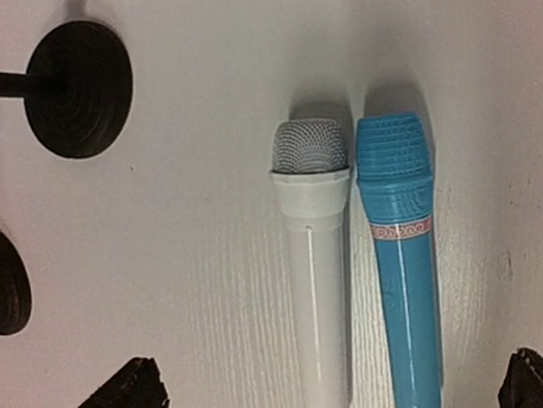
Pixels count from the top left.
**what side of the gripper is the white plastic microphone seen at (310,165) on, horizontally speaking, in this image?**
left

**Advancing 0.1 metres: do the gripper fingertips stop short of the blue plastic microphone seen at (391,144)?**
yep

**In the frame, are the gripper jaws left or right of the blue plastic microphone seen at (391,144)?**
left

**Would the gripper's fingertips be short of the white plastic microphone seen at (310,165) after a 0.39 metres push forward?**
nope

